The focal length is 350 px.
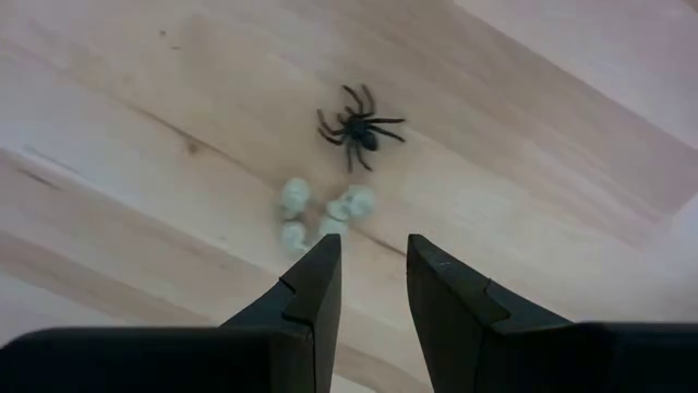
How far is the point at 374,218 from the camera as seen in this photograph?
0.151m

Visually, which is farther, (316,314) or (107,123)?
(107,123)

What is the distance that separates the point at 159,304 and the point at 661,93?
0.232 m

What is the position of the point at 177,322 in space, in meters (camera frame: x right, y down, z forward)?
(-0.088, 0.067, 0.184)

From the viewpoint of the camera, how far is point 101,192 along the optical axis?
0.157 m

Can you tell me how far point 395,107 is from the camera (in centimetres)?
13.2

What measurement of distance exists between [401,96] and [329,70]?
0.092 ft

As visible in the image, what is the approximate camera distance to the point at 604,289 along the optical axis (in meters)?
0.155

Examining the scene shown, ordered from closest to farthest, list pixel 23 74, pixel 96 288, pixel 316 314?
pixel 316 314
pixel 23 74
pixel 96 288

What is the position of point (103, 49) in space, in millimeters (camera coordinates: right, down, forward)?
(-92, -54, 132)

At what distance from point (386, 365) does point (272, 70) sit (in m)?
0.152

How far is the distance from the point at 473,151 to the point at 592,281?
0.271 feet

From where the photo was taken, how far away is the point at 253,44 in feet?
0.418

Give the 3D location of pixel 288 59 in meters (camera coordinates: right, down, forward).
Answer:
(-0.021, -0.049, 0.129)

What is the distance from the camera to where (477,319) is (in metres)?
0.062

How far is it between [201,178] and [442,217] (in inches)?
4.05

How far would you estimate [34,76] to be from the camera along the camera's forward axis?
5.46 inches

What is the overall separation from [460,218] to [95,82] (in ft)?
0.512

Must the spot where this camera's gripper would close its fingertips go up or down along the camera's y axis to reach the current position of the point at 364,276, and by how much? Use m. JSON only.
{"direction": "down", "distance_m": 0.020}

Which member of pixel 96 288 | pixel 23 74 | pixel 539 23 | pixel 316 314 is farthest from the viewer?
pixel 96 288

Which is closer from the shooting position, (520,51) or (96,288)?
(520,51)

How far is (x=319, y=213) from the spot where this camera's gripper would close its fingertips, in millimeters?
46

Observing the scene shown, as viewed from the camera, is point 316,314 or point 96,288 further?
point 96,288

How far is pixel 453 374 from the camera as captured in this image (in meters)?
0.073

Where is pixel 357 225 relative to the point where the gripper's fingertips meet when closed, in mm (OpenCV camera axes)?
(-6, -5, 44)

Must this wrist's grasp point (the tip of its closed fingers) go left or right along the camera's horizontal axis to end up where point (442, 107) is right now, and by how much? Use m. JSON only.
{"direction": "right", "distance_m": 0.025}

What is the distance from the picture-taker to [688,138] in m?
0.128
